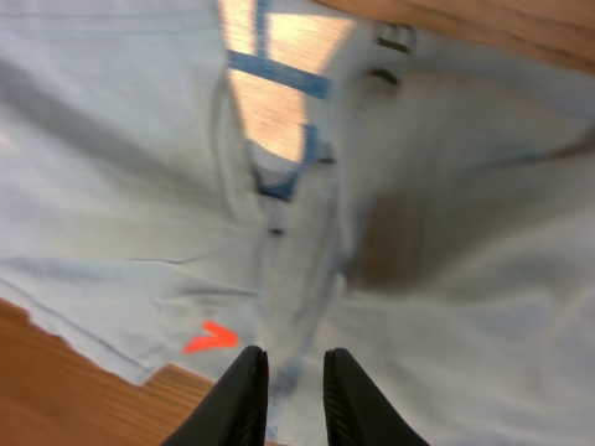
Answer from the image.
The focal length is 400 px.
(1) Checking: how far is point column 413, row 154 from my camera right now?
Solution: approx. 0.139 m
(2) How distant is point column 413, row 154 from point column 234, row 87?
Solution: approx. 0.074 m
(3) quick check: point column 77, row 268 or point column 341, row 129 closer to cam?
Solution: point column 341, row 129
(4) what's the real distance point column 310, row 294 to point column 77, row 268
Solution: approx. 0.120 m
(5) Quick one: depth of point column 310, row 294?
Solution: approx. 0.164 m
